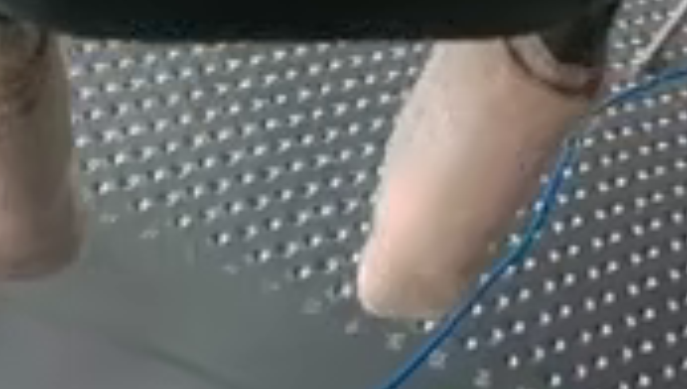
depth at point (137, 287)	0.52 m.
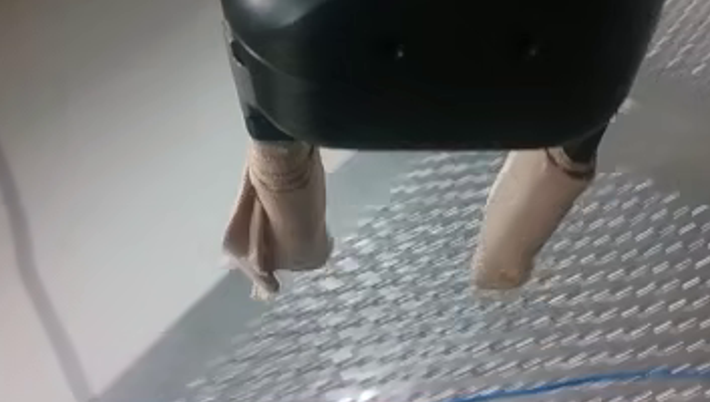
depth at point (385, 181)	0.49 m.
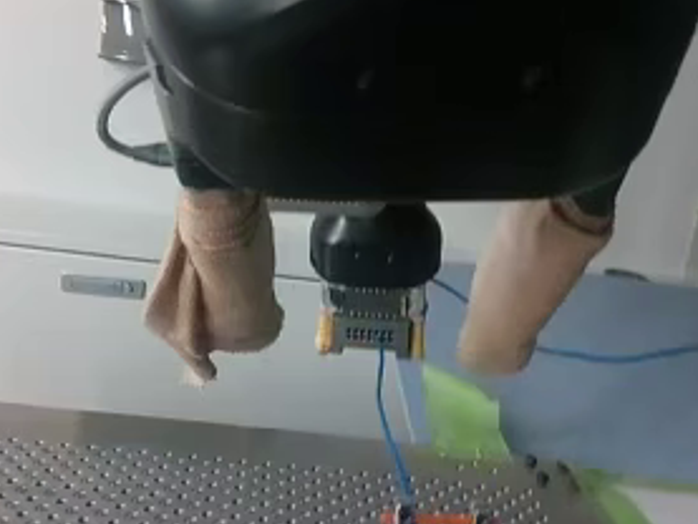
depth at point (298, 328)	1.09 m.
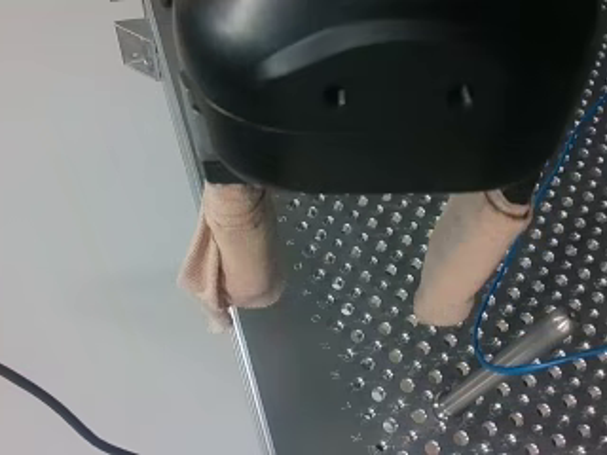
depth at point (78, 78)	0.49 m.
